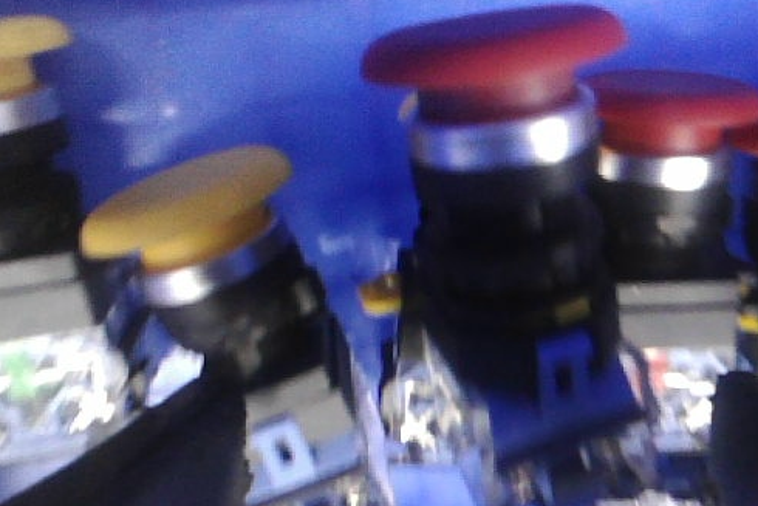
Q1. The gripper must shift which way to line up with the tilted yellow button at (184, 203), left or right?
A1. Left, judging by the image.

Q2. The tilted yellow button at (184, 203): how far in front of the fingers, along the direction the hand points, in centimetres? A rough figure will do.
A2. 2 centimetres or so.

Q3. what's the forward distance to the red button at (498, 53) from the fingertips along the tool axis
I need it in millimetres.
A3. The red button at (498, 53) is 15 millimetres ahead.

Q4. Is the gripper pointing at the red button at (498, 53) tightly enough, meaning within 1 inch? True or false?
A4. False

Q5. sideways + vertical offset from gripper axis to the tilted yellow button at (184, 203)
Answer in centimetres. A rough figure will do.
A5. Go 4 centimetres to the left and 4 centimetres up.

